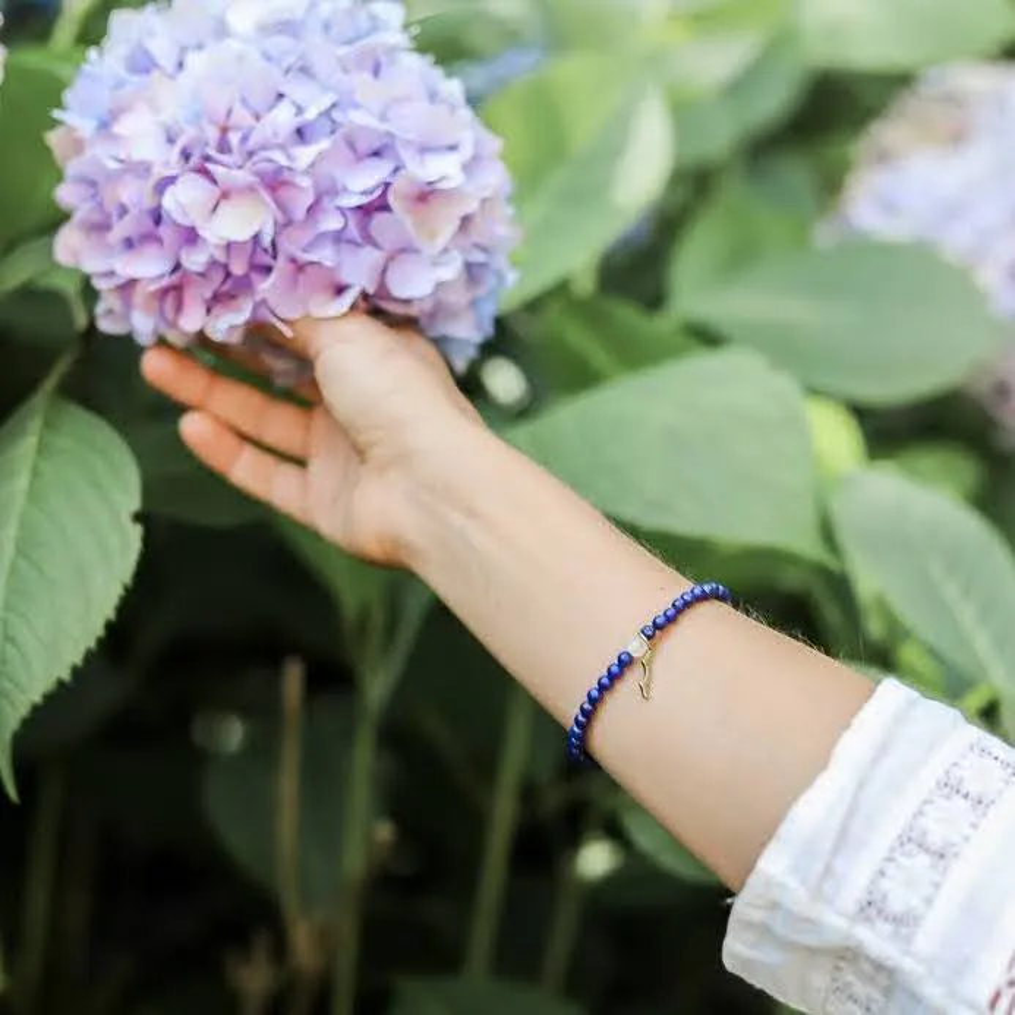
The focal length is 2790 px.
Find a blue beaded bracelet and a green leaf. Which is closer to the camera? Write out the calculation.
Blue beaded bracelet: pixel (634, 656), depth: about 77.4 cm
Green leaf: pixel (857, 320), depth: about 110.5 cm
Comparison: 77.4 < 110.5
Closer to the camera: blue beaded bracelet
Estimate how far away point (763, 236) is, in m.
1.208
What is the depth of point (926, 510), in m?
0.970
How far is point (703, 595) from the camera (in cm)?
78.5
